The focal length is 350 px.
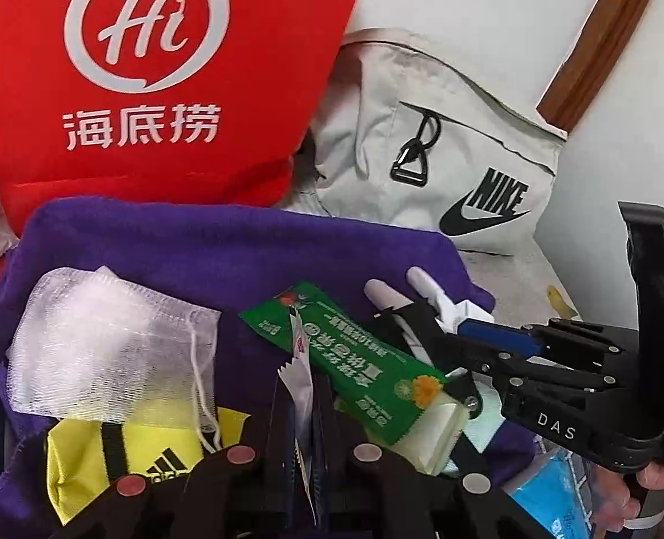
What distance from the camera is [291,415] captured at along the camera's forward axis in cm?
9.3

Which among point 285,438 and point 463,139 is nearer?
point 285,438

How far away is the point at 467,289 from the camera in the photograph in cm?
28.0

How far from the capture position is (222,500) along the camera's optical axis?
0.058m

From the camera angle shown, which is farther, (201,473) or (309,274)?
(309,274)

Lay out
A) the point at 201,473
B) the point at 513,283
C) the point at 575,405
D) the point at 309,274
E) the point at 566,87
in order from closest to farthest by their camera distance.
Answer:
1. the point at 201,473
2. the point at 575,405
3. the point at 309,274
4. the point at 513,283
5. the point at 566,87

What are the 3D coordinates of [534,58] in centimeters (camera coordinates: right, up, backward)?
(32.2, 33.2, -40.8)

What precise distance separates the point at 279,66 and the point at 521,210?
0.296 meters

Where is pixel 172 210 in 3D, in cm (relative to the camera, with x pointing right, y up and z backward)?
(-10.5, 4.1, -21.4)

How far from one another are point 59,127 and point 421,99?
0.258 meters

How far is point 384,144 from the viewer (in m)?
0.269

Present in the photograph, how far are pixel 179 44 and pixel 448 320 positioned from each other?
0.808ft

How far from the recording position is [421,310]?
24.6 cm

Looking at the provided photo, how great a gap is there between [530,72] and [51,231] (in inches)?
24.92

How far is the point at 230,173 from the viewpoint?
0.230 m

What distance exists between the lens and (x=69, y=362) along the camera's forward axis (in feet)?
0.397

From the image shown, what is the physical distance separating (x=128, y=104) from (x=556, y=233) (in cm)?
67.3

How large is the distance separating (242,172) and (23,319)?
0.170 meters

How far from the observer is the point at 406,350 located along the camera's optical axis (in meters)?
0.225

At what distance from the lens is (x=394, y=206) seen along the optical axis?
28.7 centimetres

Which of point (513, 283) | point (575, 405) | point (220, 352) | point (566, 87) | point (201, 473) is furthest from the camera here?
point (566, 87)

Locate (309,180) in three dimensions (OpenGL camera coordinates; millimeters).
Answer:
(-21, 84, -326)

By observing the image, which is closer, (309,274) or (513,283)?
(309,274)
